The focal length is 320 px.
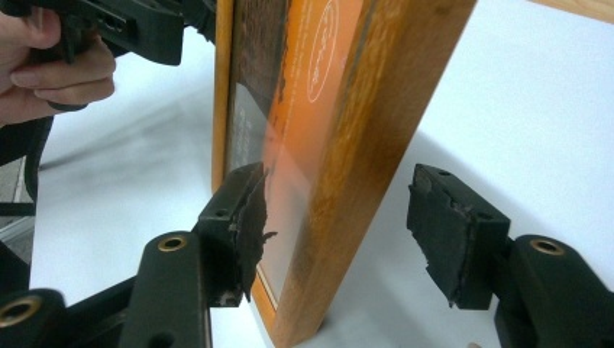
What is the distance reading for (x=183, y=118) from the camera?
1.042ft

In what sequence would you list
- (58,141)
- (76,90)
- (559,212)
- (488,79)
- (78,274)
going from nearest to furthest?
(559,212) < (76,90) < (78,274) < (488,79) < (58,141)

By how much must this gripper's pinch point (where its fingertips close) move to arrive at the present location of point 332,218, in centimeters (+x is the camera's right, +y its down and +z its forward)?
(0.0, 0.6, -1.1)

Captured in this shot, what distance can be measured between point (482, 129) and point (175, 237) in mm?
223

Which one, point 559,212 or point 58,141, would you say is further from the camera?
point 58,141

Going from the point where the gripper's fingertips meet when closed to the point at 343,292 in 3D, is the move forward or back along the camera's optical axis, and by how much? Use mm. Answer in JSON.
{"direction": "forward", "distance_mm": 62}

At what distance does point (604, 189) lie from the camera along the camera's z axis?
0.579 ft

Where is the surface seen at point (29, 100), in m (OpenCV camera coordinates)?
(-0.183, -0.049, 0.206)

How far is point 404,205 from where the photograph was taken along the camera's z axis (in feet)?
0.66

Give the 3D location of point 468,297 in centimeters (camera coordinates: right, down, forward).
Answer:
(4.0, 3.0, 7.7)

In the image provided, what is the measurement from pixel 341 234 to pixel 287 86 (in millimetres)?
57

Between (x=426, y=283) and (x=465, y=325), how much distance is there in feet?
0.08

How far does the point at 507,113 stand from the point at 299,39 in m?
0.19

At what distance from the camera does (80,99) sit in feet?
0.66

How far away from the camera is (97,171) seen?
29.2 centimetres

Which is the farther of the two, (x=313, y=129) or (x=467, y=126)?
(x=467, y=126)

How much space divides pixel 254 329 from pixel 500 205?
159 mm

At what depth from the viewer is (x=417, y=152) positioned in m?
0.22

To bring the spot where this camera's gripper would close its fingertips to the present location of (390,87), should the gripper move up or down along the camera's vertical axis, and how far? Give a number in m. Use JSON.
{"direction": "up", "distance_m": 0.029}

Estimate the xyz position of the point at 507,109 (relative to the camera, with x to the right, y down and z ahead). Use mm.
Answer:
(148, -48, 229)

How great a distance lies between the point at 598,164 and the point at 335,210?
0.19 meters

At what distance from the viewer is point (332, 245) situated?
10.1cm

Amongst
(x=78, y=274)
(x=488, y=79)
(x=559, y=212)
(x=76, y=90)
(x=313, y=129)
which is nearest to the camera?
(x=313, y=129)

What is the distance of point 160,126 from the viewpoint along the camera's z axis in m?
0.32

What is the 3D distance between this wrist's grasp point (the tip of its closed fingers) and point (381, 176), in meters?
0.03

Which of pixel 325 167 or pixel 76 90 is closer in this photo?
pixel 325 167

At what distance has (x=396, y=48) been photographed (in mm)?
70
